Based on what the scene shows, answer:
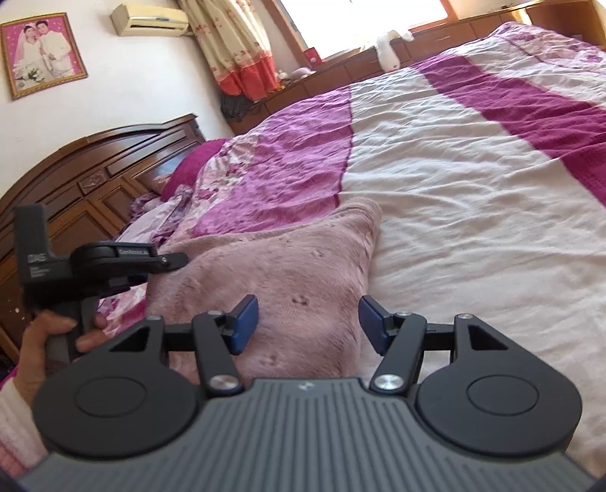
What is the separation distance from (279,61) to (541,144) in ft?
8.75

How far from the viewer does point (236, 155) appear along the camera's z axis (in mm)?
1141

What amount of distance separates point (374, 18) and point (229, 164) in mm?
2146

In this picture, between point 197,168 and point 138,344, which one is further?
point 197,168

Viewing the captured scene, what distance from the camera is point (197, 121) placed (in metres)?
2.01

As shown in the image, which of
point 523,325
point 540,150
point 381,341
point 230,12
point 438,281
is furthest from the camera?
point 230,12

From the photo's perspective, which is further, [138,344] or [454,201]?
[454,201]

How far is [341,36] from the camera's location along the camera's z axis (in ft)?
7.18

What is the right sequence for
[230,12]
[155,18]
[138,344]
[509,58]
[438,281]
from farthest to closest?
[230,12]
[155,18]
[509,58]
[438,281]
[138,344]

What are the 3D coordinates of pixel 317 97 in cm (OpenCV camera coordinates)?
(4.8, -63.8, 121.9)

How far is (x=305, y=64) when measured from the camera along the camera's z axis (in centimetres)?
232.9

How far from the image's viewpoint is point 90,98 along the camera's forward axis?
1148 mm

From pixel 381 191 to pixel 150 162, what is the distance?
156.4cm

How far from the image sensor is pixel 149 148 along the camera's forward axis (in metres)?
1.50

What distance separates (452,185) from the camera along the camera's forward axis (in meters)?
0.28

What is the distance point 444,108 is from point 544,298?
0.54 meters

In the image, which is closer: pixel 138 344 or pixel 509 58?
pixel 138 344

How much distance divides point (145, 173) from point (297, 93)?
140.6 centimetres

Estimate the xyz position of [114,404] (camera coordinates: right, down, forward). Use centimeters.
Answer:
(-4.1, 3.7, 4.1)

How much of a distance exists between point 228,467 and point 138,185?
1540mm

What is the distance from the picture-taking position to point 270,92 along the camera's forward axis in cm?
220.6

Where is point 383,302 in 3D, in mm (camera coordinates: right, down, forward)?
(57, 52, 200)

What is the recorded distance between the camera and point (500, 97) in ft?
1.44
